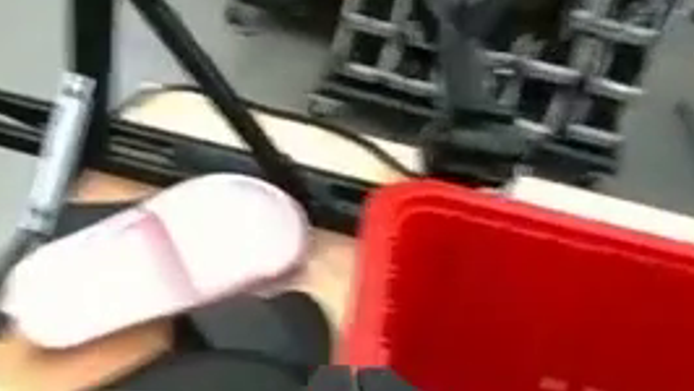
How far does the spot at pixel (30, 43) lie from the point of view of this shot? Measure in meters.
2.702 m
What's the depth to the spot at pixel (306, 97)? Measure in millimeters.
2514 mm
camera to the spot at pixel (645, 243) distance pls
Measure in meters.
0.565 m
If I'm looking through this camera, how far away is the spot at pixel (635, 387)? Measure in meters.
0.615 m
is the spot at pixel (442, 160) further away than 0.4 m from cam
yep
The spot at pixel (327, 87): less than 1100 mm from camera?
nope
